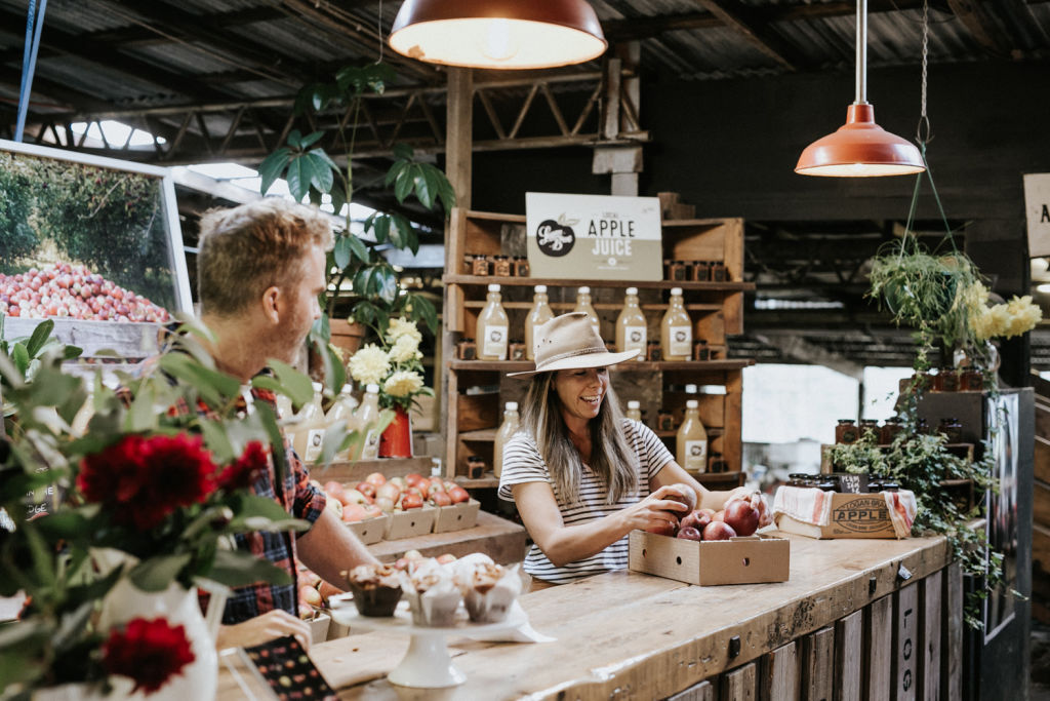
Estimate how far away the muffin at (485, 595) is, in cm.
164.8
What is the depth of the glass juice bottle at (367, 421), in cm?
445.3
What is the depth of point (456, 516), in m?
4.31
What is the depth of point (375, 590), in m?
1.65
